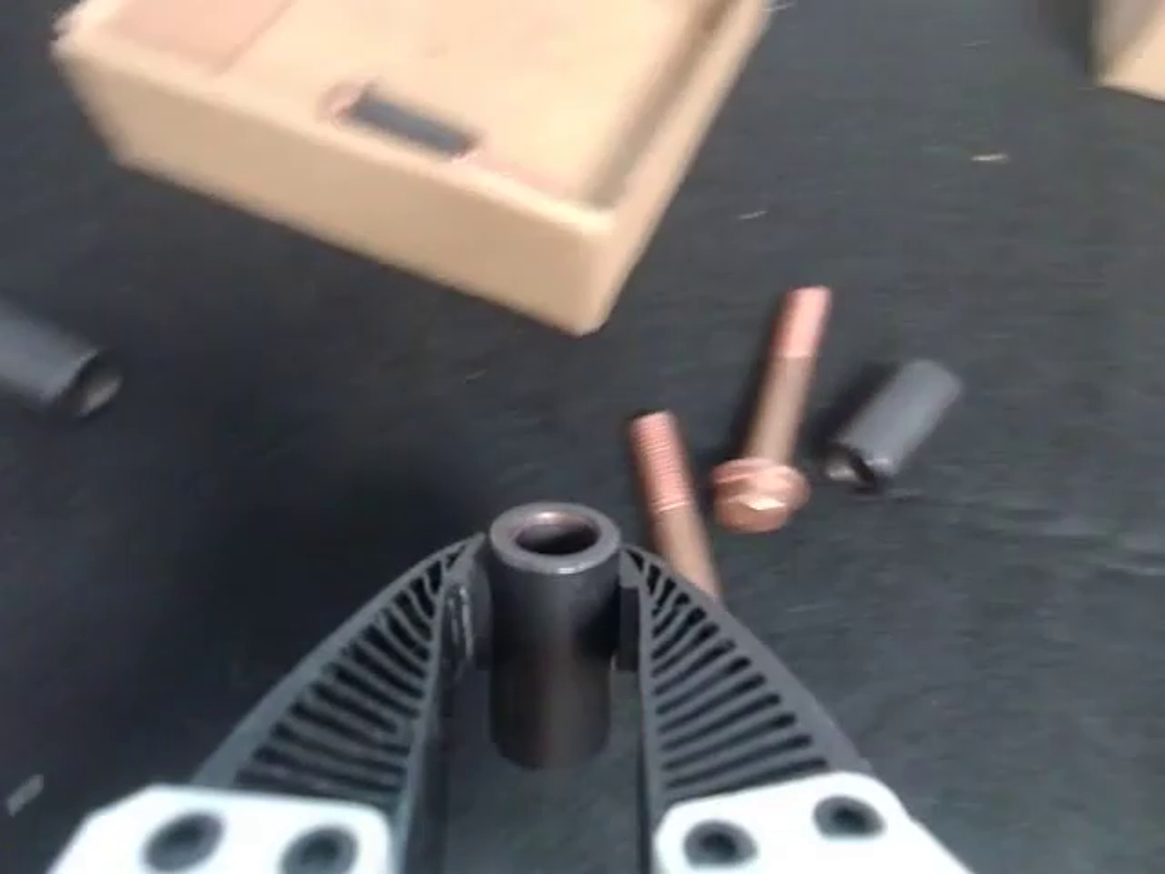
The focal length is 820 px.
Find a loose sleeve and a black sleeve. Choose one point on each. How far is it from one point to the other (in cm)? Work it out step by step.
Loose sleeve: at (892, 419), depth: about 21.8 cm
Black sleeve: at (550, 638), depth: about 12.1 cm
Offset in the image plane: about 9.3 cm
Depth offset = 21.8 - 12.1 = 9.7 cm
Distance = sqrt(offset in the image plane^2 + depth offset^2) = sqrt(9.3^2 + 9.7^2) = 13.4 cm
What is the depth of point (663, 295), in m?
0.251
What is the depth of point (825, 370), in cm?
23.9
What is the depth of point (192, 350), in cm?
23.0
